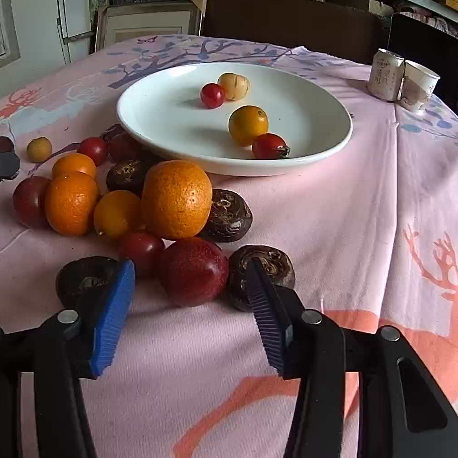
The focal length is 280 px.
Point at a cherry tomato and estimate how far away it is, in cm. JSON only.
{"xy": [268, 145], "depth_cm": 22.4}
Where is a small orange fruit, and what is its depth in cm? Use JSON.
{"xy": [72, 194], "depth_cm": 17.4}
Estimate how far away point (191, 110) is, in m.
0.328
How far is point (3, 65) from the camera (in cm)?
102.5
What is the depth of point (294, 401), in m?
0.102
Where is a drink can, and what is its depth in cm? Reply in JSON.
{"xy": [388, 66], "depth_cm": 36.2}
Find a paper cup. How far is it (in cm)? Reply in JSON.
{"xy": [418, 82], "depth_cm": 33.2}
